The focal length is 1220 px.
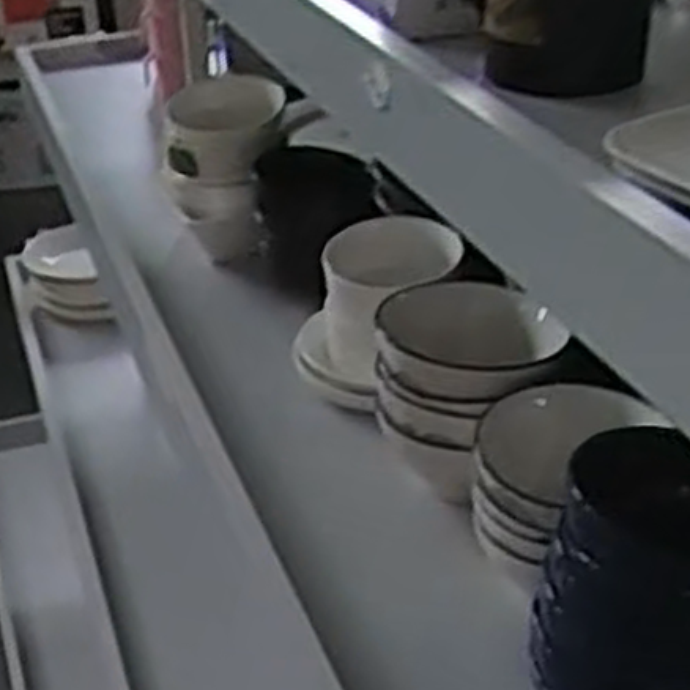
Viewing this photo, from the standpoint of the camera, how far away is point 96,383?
1.732 m

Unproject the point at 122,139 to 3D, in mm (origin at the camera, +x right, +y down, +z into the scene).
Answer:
(-288, -264, 1581)

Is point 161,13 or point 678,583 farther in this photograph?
point 161,13

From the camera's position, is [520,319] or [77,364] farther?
[77,364]

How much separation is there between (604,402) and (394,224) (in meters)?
0.269

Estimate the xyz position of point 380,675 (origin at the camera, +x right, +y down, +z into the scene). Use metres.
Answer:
(0.029, 0.265, 0.975)

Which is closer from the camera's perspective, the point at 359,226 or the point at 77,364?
the point at 359,226

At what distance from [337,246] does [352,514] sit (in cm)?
21.4

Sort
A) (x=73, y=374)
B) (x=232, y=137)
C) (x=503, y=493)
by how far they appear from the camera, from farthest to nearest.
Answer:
(x=73, y=374) → (x=232, y=137) → (x=503, y=493)

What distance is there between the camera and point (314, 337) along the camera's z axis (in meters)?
0.994

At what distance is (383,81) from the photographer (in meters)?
0.633

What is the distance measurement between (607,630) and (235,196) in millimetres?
678

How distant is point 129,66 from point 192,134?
25.32 inches

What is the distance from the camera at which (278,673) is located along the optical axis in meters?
1.362

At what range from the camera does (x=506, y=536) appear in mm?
688

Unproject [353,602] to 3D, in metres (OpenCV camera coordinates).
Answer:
(0.007, 0.212, 0.998)

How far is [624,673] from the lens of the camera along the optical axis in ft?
1.837

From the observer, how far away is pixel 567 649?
22.40 inches

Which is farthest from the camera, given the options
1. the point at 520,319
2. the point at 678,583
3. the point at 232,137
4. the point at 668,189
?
the point at 232,137

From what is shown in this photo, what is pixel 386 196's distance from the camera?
1.031 meters

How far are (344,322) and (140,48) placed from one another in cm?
94.5

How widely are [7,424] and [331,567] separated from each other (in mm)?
1486

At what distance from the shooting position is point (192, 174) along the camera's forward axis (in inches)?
45.33
